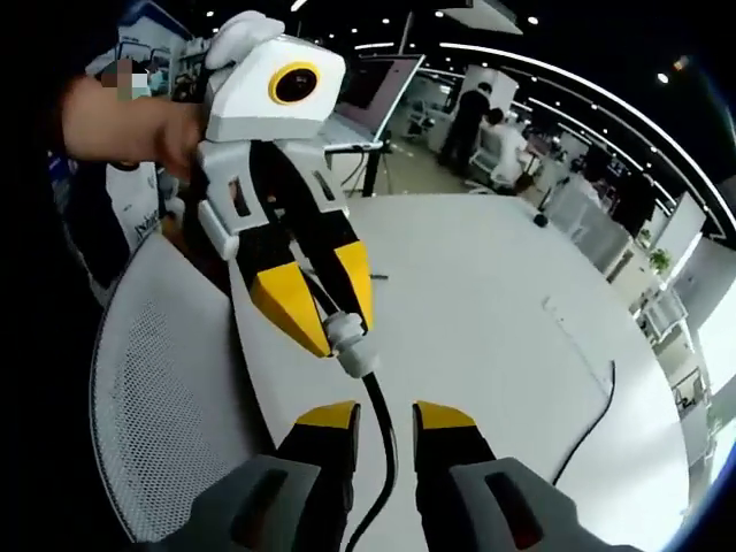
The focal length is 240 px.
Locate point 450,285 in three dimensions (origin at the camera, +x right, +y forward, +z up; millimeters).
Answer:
(132, 434, 0)

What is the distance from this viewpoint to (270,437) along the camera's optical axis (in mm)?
228

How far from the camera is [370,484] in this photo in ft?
0.657

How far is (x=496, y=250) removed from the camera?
564 mm

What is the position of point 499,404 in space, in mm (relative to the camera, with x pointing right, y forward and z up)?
(176, 292, -172)

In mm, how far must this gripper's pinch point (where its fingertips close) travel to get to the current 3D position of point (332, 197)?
119

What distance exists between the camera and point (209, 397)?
0.203 metres

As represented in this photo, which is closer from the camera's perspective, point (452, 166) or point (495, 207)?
point (495, 207)

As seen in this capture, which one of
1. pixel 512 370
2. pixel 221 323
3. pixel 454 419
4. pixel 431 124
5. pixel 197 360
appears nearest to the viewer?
pixel 454 419

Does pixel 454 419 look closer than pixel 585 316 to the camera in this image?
Yes

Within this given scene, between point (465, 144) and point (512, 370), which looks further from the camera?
point (465, 144)

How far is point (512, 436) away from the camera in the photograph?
0.259 metres

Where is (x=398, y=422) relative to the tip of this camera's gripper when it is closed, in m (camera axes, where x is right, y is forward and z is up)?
(0.020, 0.132, -0.101)

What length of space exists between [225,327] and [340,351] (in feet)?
0.888

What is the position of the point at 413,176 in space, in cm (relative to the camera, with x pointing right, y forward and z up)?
(40.8, 260.6, 126.4)

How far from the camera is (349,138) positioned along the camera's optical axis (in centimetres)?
46.9

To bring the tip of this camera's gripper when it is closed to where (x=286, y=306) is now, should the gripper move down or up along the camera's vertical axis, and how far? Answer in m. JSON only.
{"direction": "up", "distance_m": 0.053}

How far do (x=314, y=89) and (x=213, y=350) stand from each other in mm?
295

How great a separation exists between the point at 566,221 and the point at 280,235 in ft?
4.184

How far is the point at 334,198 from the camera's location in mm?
136

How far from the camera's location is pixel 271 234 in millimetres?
103

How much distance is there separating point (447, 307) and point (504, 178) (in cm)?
265.9

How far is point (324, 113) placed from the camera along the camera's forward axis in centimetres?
12.4

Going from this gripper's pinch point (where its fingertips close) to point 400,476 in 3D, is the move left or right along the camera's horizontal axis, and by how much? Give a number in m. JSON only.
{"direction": "right", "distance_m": 0.021}

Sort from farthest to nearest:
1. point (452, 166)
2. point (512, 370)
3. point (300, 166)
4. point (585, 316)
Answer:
point (452, 166), point (585, 316), point (512, 370), point (300, 166)

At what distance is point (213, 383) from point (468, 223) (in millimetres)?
659

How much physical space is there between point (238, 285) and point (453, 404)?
1.172 feet
